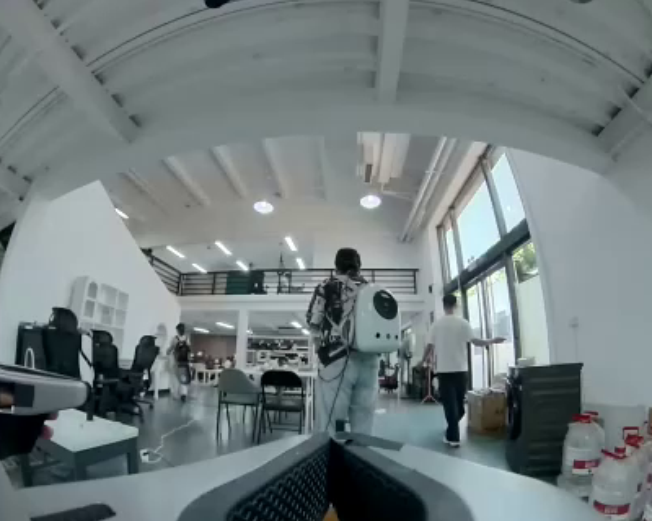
Estimate the camera's range to the surface at (481, 225).

14 ft

What distance separates the surface at (512, 303) from the camera?

10 ft

What depth does the camera see the surface at (209, 161) at?

19 ft

how far away is the surface at (444, 196) from the camera in this shot

17 ft

The surface at (295, 116) is it farther from camera than the surface at (180, 386)? (Y/N)

N

